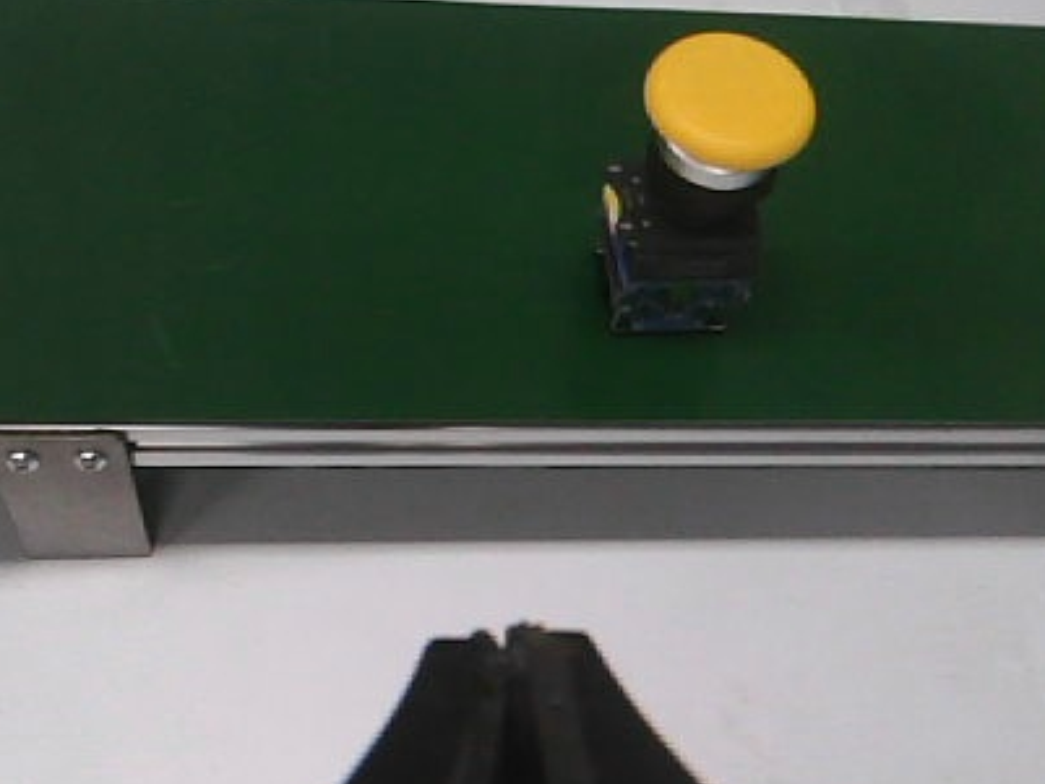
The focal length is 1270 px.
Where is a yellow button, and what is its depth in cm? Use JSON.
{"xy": [725, 95], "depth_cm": 28.9}
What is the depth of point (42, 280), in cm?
32.4
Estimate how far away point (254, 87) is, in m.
0.366
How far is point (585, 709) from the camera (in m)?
0.101
